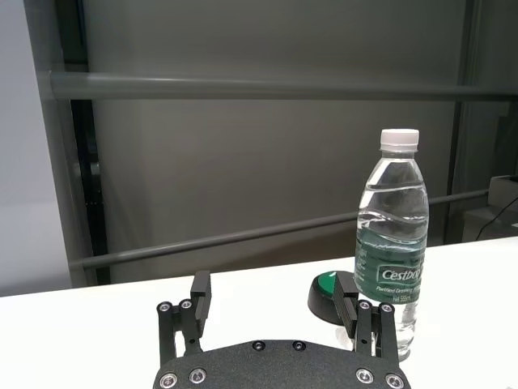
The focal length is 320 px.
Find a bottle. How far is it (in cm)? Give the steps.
Position in the image: (392, 242)
Edge pixels: (356, 241), (425, 246)
Apparent span = √((425 - 356)² + (246 - 241)²) = 69 px
Physical span ≈ 5.9 cm
Distance from the camera = focal length × physical span / apparent span = 320 × 5.9 / 69 = 27.4 cm
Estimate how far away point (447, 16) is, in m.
1.10
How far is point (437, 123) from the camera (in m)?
1.19
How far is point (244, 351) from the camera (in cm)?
10.4
